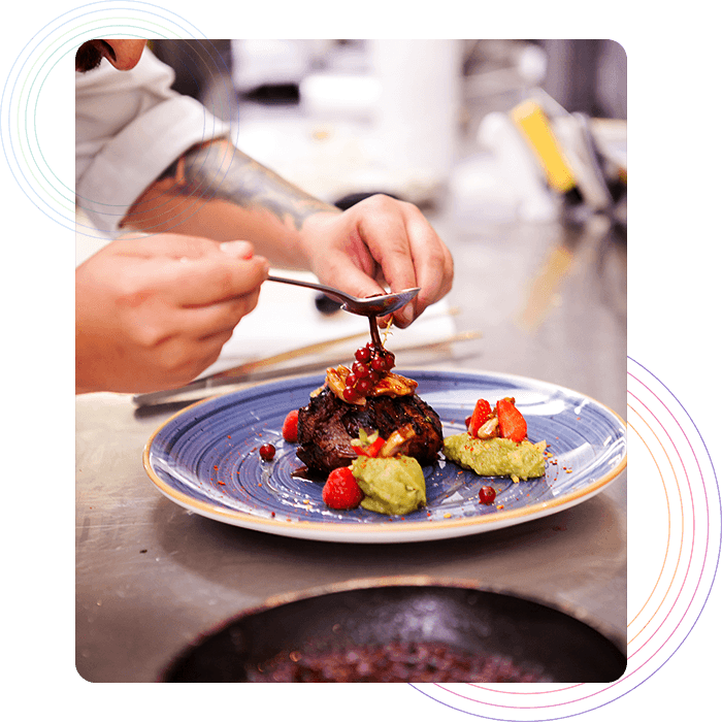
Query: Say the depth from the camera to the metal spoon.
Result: about 73.8 cm
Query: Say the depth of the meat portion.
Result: about 74.3 cm
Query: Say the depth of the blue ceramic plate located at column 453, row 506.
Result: about 69.2 cm
